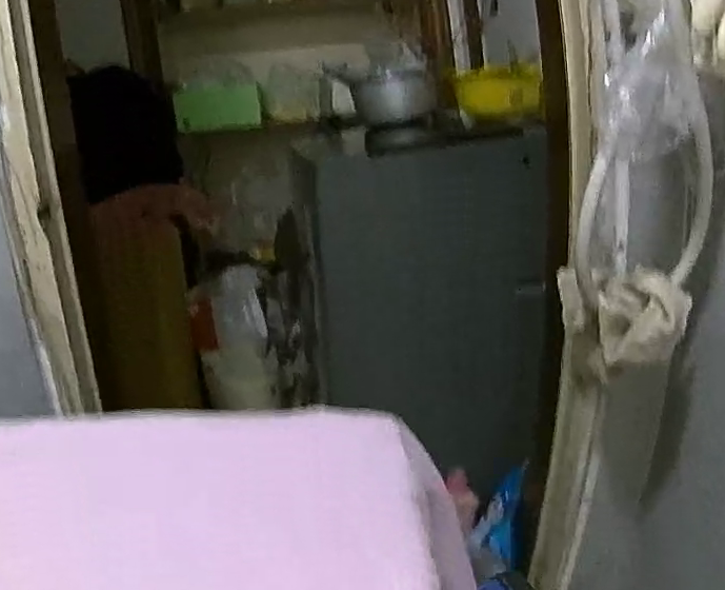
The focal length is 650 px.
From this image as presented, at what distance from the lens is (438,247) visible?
3.794 ft

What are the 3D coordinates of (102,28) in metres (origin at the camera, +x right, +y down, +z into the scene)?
(-0.735, -0.841, 1.753)

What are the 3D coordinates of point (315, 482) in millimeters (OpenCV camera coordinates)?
(-29, 122, 414)

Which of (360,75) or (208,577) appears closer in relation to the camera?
(208,577)

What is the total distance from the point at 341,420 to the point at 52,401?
1.655ft

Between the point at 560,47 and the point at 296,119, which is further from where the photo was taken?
the point at 296,119

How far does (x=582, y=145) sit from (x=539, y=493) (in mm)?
554

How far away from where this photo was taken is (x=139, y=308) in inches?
62.89

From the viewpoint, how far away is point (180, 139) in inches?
74.85

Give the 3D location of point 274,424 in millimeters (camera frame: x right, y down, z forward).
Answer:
(-66, 98, 481)

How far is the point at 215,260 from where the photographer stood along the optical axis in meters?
1.909

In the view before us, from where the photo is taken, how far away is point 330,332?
1172 mm

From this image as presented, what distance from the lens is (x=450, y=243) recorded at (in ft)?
3.802

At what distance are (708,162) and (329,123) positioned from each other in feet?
4.607

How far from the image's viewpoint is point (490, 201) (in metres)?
1.153

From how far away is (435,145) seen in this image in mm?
1128

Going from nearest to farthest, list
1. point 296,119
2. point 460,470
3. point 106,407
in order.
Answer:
point 106,407 < point 460,470 < point 296,119

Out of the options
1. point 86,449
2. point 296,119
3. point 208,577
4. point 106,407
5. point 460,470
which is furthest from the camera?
point 296,119

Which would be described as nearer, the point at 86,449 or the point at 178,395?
the point at 86,449

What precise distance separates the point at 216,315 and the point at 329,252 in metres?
0.668

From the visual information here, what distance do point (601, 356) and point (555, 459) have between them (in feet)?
0.902

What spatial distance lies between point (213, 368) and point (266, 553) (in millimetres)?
1427

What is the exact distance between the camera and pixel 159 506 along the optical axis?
0.380 metres
